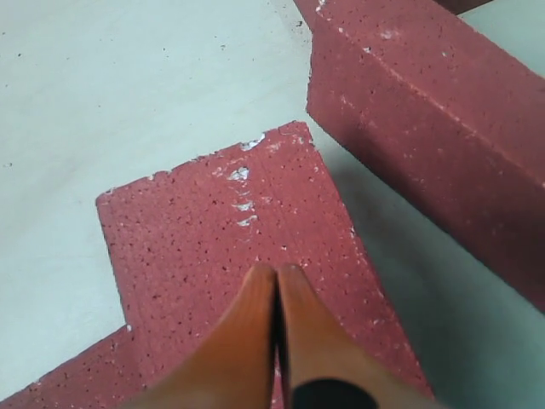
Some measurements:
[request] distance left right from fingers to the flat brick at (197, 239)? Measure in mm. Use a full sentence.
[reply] The sideways correction needed to align the end effector with the flat brick at (197, 239) is 39 mm to the left.
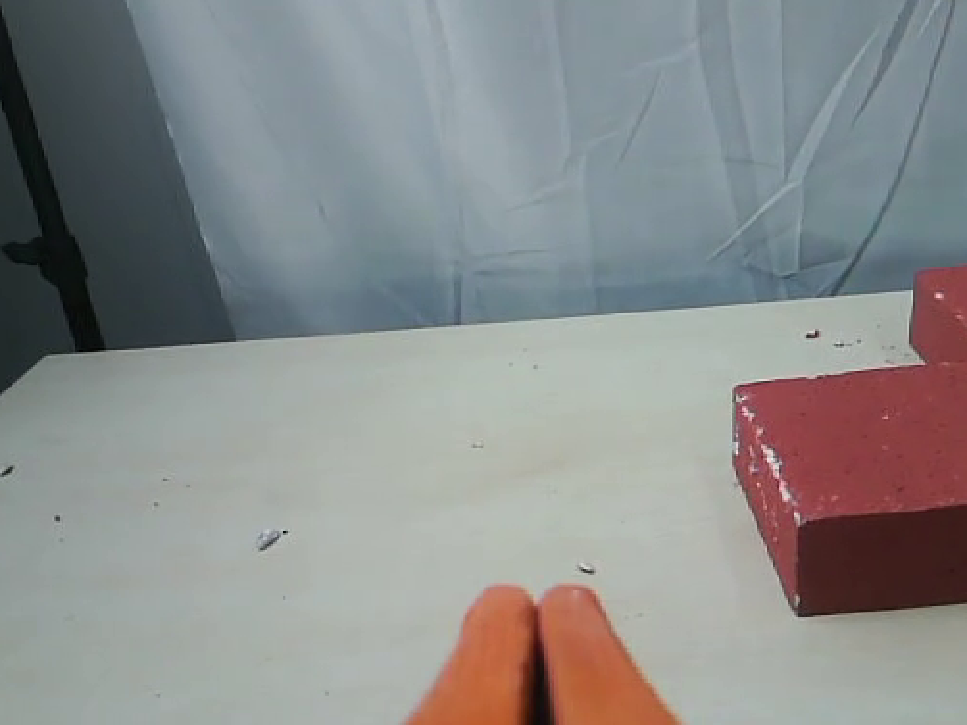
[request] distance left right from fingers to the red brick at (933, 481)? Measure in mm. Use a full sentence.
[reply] The sideways correction needed to align the end effector with the red brick at (933, 481) is 164 mm to the right.
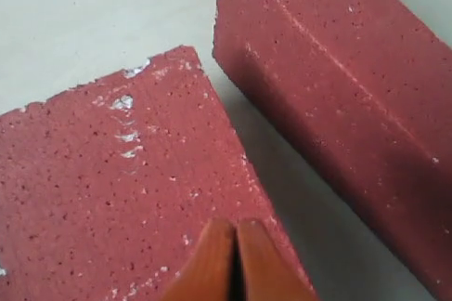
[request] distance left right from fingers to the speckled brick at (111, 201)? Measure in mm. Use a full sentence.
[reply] The sideways correction needed to align the end effector with the speckled brick at (111, 201) is 56 mm to the left.
